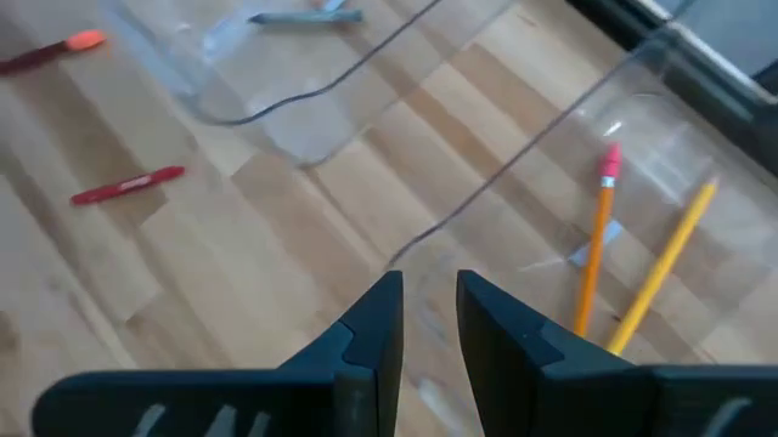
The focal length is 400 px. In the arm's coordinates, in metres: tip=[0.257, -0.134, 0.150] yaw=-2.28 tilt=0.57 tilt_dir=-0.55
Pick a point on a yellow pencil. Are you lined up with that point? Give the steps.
Yellow pencil: at (700, 202)
Where the gripper would land: (438, 296)
Offset right in the picture: about 0.176 m
Offset up in the picture: about 0.062 m
Picture right, in the arm's axes = (cos(yaw), sin(yaw)) = (cos(-2.28), sin(-2.28)) = (-0.651, -0.759)
Picture up, in the arm's axes = (-sin(yaw), cos(yaw)) = (0.759, -0.651)
Move = offset right * picture right + offset up * picture up = 0.176 * (-0.651, -0.759) + 0.062 * (0.759, -0.651) = (-0.068, -0.174) m
Target = tip + move = (0.257, -0.134) + (-0.068, -0.174) = (0.189, -0.308) m
Distance to move = sqrt((-0.068)^2 + (-0.174)^2) = 0.187 m
Lined up (within 0.02 m)? 0.187 >= 0.02, so no
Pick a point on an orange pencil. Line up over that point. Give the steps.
Orange pencil: at (612, 163)
Where the gripper would land: (438, 296)
Offset right in the picture: about 0.117 m
Offset up in the picture: about 0.087 m
Picture right, in the arm's axes = (cos(yaw), sin(yaw)) = (cos(-2.28), sin(-2.28)) = (-0.651, -0.759)
Picture up, in the arm's axes = (-sin(yaw), cos(yaw)) = (0.759, -0.651)
Move = offset right * picture right + offset up * picture up = 0.117 * (-0.651, -0.759) + 0.087 * (0.759, -0.651) = (-0.010, -0.145) m
Target = tip + move = (0.257, -0.134) + (-0.010, -0.145) = (0.247, -0.279) m
Distance to move = sqrt((-0.010)^2 + (-0.145)^2) = 0.145 m
Lined up to begin with (within 0.02 m)? 0.145 >= 0.02, so no
